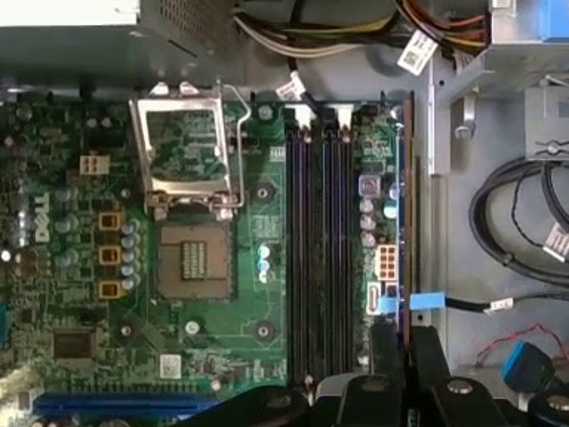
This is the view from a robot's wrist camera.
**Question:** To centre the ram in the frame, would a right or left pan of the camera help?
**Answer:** right

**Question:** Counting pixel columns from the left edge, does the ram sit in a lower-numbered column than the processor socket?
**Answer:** no

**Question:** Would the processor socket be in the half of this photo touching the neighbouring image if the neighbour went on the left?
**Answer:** yes

